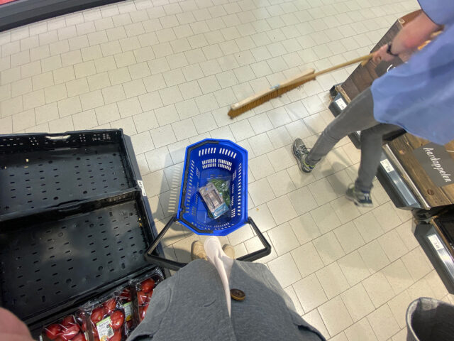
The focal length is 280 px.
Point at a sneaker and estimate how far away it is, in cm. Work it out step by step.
Pixel: (301, 155)
Opposite edges: (296, 139), (308, 172)
Apparent span = sqrt((308 - 296)^2 + (172 - 139)^2) = 35 px
True span: about 20.6 cm
Depth = focal length * true span / apparent span = 280 * 20.6 / 35 = 164.8 cm
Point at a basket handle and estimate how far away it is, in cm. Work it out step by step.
Pixel: (179, 266)
Opposite edges: (145, 253), (269, 244)
Apparent span = sqrt((269 - 145)^2 + (253 - 244)^2) = 124 px
True span: about 44.7 cm
Depth = focal length * true span / apparent span = 280 * 44.7 / 124 = 100.9 cm
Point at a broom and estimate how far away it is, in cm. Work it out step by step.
Pixel: (286, 87)
Opposite edges: (228, 111), (372, 53)
Apparent span = sqrt((372 - 228)^2 + (111 - 53)^2) = 155 px
True span: about 94.3 cm
Depth = focal length * true span / apparent span = 280 * 94.3 / 155 = 170.3 cm
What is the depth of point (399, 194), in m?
1.544
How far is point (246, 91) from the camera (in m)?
1.806
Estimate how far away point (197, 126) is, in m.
1.667
